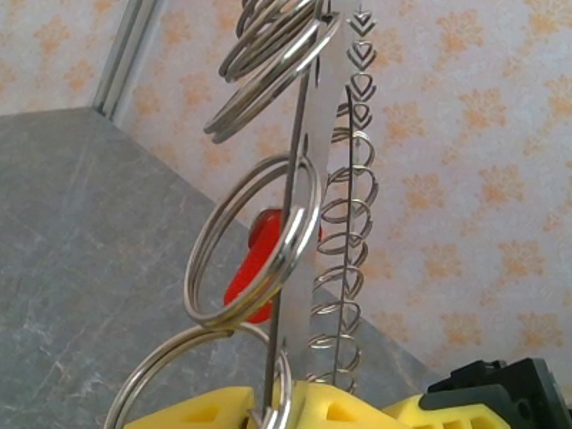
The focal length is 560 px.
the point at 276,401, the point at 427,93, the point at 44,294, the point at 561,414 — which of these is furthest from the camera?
the point at 427,93

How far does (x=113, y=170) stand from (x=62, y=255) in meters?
0.20

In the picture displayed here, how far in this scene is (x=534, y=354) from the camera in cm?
71.1

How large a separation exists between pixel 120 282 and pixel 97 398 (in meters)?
0.14

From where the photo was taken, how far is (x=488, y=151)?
680 mm

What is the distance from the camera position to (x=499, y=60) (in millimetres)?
653

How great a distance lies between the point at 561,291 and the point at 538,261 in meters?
0.04

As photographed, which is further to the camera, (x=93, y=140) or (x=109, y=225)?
(x=93, y=140)

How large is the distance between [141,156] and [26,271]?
1.031ft

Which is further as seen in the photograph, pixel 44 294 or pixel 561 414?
pixel 44 294

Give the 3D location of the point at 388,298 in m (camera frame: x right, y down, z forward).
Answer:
(0.139, 0.115, 0.772)

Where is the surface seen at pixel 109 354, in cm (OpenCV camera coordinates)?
(-15.2, 12.0, 47.4)

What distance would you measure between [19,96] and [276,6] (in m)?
0.76

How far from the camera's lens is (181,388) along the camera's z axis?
1.584ft

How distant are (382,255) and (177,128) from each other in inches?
14.35

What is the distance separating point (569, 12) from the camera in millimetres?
615

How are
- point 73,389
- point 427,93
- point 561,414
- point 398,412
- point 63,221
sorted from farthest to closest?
point 427,93, point 63,221, point 73,389, point 561,414, point 398,412

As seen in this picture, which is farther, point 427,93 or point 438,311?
point 438,311

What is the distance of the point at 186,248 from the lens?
65.6 cm

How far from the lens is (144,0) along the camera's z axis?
31.48 inches

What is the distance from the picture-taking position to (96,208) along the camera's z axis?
63.4cm

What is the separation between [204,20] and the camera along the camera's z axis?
0.79m

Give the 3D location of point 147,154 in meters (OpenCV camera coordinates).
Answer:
(-0.199, -0.086, 0.798)
